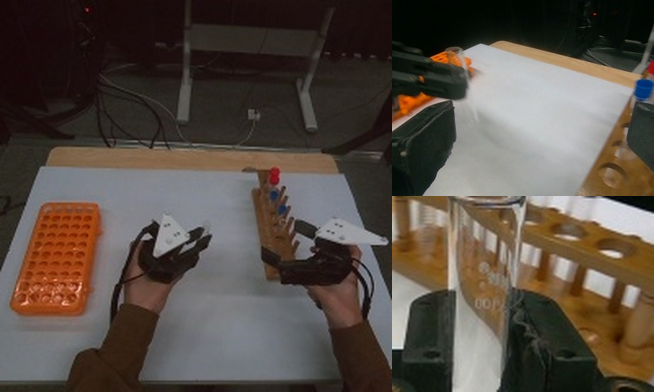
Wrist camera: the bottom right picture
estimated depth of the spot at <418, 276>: 34.7 cm
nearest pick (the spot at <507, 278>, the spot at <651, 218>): the spot at <507, 278>
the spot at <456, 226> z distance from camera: 7.2 cm
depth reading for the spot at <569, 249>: 25.4 cm
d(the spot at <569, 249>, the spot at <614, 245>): 2.9 cm
